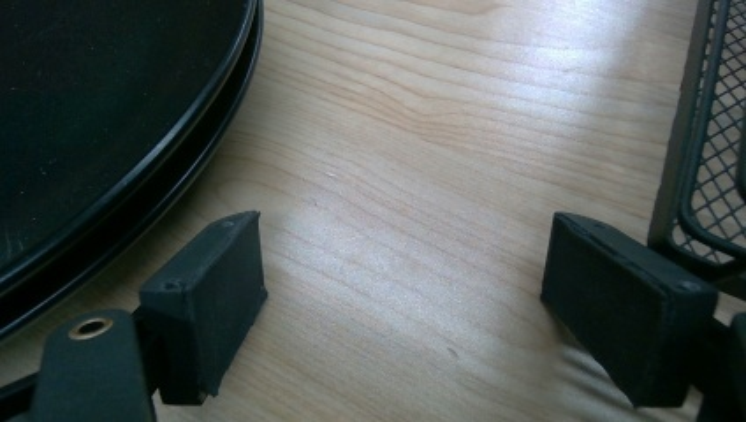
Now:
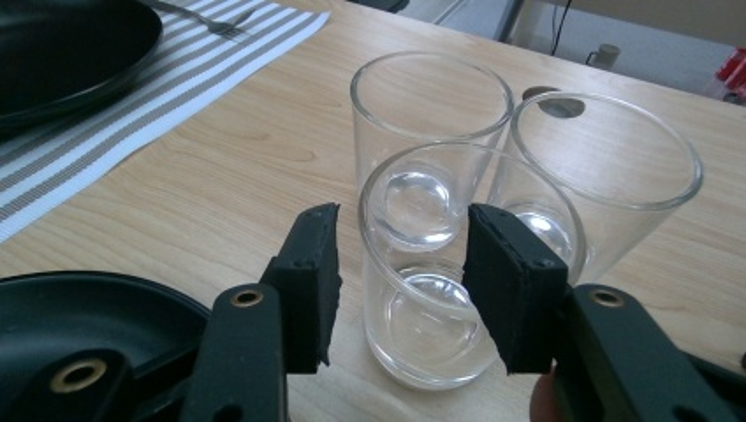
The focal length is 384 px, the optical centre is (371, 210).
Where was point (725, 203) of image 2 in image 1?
out of view
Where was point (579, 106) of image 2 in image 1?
out of view
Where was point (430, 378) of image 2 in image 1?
out of view
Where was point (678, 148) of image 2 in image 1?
out of view
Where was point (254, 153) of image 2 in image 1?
out of view
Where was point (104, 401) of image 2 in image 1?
on the gripper
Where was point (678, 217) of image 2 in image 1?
out of view
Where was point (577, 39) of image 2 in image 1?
out of view
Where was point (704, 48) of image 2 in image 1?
out of view
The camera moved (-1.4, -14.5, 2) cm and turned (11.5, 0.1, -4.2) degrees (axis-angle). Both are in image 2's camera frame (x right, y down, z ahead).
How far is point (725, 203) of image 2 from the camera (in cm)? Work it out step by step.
Match in image 1: out of view, so can't triangulate
Estimated depth ≈ 25.3 cm
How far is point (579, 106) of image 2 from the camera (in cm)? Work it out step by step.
Match in image 1: out of view, so can't triangulate
Estimated depth ≈ 17.9 cm
